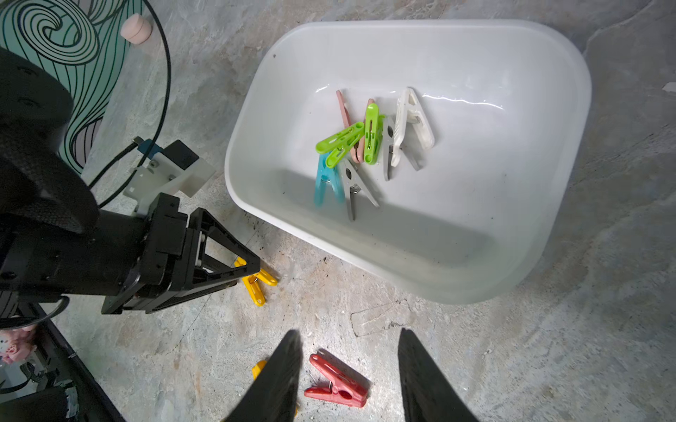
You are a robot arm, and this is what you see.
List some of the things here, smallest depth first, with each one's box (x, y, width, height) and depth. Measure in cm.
- white plastic basin: [225, 20, 366, 283]; 18.5 cm
- red clothespin: [304, 354, 64, 54]; 19.5 cm
- white clothespin: [390, 88, 45, 79]; 21.4 cm
- green clothespin: [315, 122, 50, 46]; 21.7 cm
- green clothespin: [364, 103, 20, 62]; 21.8 cm
- gray clothespin: [381, 116, 39, 65]; 22.0 cm
- gray clothespin: [339, 158, 40, 63]; 22.6 cm
- pink clothespin: [336, 90, 39, 73]; 22.8 cm
- blue clothespin: [314, 152, 31, 55]; 23.9 cm

